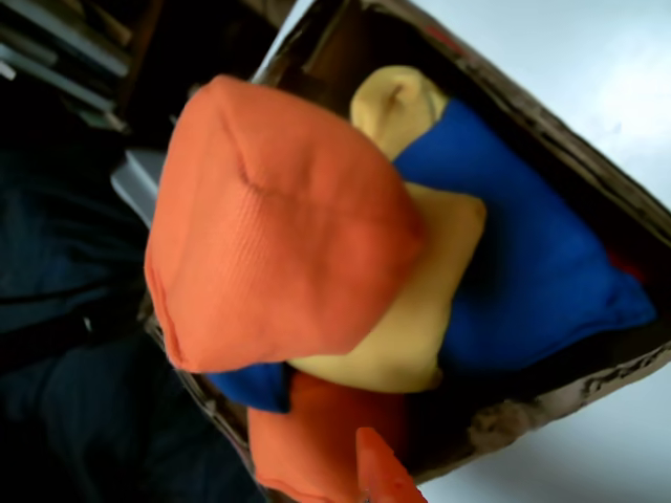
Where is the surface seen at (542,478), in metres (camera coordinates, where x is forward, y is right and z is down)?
(0.192, 0.111, 0.118)

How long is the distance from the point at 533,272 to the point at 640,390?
0.312 ft

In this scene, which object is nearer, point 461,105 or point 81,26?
point 461,105

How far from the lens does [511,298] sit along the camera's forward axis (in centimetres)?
12.9

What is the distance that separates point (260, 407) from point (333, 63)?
0.132 meters

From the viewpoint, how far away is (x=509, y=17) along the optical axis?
0.533ft

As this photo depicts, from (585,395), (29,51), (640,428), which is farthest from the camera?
(29,51)

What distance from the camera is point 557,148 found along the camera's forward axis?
0.327 feet

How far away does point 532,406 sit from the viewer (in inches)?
4.58

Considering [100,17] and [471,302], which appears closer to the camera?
[471,302]

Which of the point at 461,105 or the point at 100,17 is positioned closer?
the point at 461,105

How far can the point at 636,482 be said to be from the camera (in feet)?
0.547

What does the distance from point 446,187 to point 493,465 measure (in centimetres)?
16.8

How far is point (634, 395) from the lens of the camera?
0.162 metres

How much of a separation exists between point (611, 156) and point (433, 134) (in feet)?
0.290

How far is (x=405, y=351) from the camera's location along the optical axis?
12.5 cm

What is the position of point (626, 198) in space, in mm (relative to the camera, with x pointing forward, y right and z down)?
(93, 75, -15)

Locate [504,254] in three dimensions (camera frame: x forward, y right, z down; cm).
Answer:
(12.7, 6.0, -0.1)

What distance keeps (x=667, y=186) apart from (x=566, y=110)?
51 mm

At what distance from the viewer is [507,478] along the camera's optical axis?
0.202 meters

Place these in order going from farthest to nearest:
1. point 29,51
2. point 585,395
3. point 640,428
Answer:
1. point 29,51
2. point 640,428
3. point 585,395

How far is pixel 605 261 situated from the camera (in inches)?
4.57

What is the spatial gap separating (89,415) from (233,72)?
0.658 m
